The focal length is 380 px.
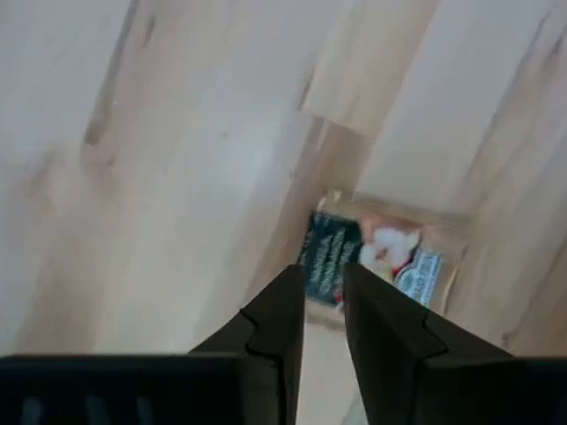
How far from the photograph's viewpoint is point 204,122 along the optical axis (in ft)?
0.592

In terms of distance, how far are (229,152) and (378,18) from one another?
0.293ft

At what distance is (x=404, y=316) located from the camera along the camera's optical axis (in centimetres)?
7.2

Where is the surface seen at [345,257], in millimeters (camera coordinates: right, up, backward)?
(29, -21, -177)

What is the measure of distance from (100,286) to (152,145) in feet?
0.252

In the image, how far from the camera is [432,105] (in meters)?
0.169

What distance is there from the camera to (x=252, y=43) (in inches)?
6.85

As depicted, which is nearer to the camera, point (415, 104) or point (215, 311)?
point (415, 104)

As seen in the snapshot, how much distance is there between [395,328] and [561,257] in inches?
5.86

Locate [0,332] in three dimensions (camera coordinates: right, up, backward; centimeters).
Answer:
(-15.1, -6.4, -20.4)

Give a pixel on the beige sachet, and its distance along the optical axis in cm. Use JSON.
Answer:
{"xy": [375, 259], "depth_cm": 17.7}

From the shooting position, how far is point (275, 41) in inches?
6.80

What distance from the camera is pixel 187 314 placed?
193mm

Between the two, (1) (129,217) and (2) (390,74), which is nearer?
(2) (390,74)

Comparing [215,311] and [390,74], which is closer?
[390,74]

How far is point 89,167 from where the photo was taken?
0.619 feet

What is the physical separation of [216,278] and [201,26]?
0.387ft

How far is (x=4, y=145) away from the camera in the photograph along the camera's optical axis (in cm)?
19.2
